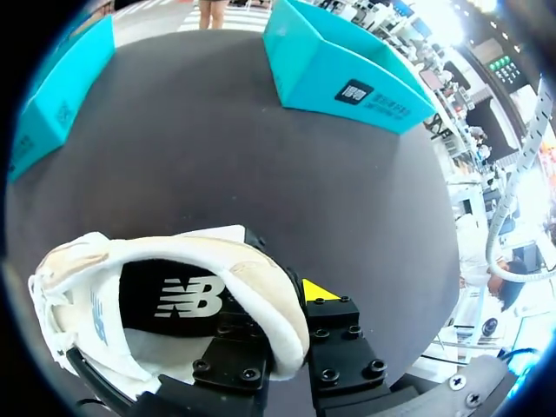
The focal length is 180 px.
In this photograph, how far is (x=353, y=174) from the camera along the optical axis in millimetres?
293

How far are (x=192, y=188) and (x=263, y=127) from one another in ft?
0.439

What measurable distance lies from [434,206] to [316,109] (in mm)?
441

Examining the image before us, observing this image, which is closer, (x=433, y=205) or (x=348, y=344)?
(x=348, y=344)

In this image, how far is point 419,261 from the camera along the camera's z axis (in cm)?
33.7

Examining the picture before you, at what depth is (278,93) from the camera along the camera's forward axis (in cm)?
26.7

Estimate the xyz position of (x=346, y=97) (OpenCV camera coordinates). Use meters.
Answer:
(0.095, -0.197, 0.256)

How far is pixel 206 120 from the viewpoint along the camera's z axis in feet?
0.694

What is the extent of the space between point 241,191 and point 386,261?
0.874 ft

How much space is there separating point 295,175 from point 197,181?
5.09 inches

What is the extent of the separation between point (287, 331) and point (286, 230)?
0.169 m

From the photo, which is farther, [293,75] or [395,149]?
[395,149]

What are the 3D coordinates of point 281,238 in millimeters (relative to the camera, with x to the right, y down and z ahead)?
(-10, 30, 222)

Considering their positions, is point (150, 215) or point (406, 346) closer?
point (150, 215)

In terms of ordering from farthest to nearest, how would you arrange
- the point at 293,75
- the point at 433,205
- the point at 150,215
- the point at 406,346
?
1. the point at 433,205
2. the point at 406,346
3. the point at 293,75
4. the point at 150,215

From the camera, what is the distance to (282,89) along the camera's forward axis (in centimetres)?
25.1

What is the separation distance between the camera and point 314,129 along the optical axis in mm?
281

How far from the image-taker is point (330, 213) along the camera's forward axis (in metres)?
0.258

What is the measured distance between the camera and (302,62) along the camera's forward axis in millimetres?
185

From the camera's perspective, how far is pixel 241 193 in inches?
8.41

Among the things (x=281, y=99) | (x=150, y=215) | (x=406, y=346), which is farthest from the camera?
(x=406, y=346)

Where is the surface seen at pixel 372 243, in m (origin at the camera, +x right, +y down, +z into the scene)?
(0.137, 0.050, 0.281)

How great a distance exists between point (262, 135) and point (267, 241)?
5.78 inches
